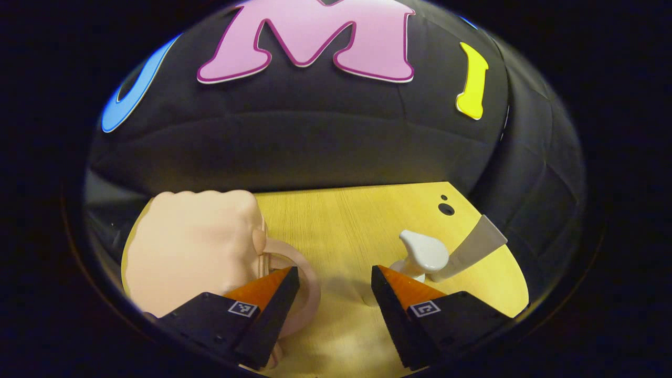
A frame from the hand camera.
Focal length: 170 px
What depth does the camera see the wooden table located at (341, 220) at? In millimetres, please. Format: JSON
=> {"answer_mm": 385}
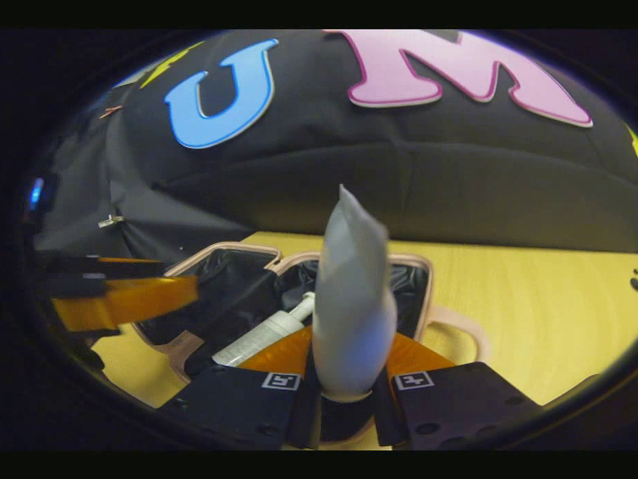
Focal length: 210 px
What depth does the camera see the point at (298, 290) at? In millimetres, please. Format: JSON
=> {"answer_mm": 316}
